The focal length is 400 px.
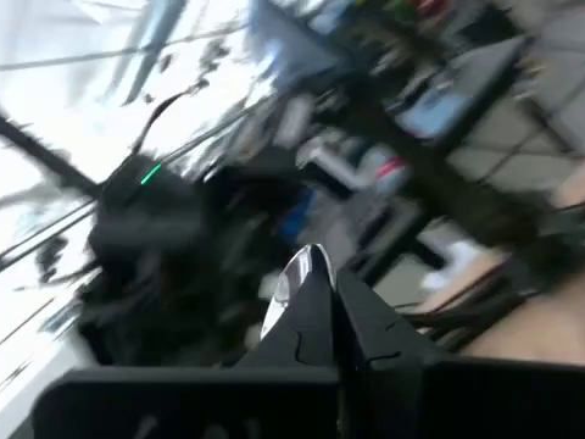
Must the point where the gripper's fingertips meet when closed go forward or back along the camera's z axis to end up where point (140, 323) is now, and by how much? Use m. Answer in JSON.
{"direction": "forward", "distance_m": 0.096}

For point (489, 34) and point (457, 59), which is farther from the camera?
point (489, 34)

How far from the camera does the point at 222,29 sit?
3.964m

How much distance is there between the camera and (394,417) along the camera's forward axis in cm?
5.4

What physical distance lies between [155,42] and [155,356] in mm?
3973

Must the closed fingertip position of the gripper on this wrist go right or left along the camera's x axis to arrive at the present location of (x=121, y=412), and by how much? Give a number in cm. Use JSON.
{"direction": "left", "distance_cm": 2.3}

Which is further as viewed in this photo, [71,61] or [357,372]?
[71,61]

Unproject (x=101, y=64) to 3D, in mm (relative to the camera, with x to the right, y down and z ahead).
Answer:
(-1634, -1328, 3340)

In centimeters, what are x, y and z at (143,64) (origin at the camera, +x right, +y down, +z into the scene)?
(-140.2, -145.6, 367.7)

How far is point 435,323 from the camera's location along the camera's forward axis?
628 millimetres

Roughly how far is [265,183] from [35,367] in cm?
388.5

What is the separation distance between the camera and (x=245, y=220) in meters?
0.274

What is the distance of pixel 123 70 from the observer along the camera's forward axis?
3.554 m

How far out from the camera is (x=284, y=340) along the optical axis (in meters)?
0.067

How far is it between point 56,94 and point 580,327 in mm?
3688

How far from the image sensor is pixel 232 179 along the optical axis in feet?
0.972

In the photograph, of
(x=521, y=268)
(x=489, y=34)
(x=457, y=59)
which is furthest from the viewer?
(x=489, y=34)

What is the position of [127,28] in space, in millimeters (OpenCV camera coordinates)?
(-1410, -1625, 3335)

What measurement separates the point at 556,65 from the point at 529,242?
3.129 m

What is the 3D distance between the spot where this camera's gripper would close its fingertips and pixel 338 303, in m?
0.022

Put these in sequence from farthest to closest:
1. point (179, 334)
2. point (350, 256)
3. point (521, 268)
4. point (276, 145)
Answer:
point (350, 256)
point (521, 268)
point (276, 145)
point (179, 334)

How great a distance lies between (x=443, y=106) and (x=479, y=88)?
143 mm

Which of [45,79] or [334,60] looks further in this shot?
[45,79]

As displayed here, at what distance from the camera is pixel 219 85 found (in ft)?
13.583

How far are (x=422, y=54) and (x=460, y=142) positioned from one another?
0.535 meters

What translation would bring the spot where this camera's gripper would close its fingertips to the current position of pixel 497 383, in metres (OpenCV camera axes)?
(0.011, -0.005, -0.073)

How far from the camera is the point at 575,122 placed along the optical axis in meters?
2.301
